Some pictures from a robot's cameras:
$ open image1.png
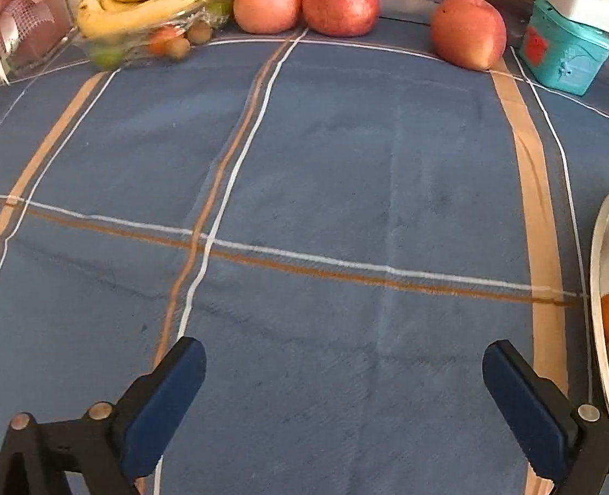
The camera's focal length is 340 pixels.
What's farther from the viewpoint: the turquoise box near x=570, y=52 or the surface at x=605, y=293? turquoise box near x=570, y=52
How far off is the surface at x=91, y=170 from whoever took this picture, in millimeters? 227
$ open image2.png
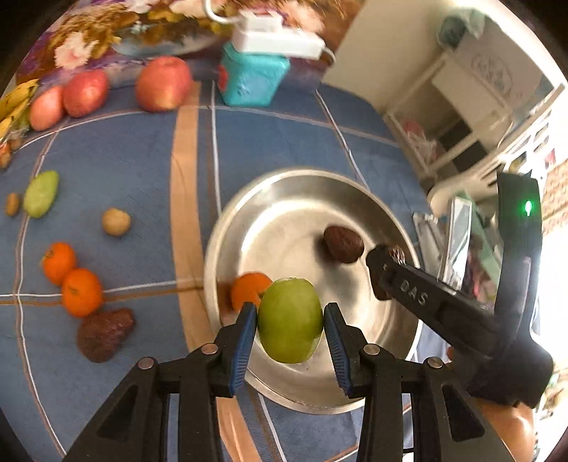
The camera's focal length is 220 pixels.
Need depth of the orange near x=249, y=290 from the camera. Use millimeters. 156
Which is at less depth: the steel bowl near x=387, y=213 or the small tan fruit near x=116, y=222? small tan fruit
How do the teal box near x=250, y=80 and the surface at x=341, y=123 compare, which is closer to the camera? teal box near x=250, y=80
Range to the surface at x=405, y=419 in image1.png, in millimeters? 139
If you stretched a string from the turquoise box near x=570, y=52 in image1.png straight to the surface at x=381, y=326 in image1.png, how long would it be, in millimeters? 314
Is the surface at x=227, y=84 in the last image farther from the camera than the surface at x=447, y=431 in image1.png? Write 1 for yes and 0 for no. 1
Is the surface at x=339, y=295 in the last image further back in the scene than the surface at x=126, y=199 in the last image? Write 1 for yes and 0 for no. 1
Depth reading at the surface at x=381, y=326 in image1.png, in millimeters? 162
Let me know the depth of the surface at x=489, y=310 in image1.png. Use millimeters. 159
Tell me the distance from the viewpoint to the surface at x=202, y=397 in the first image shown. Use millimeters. 151
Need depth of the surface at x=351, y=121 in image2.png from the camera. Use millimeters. 350
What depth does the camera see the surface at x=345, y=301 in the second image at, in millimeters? 216
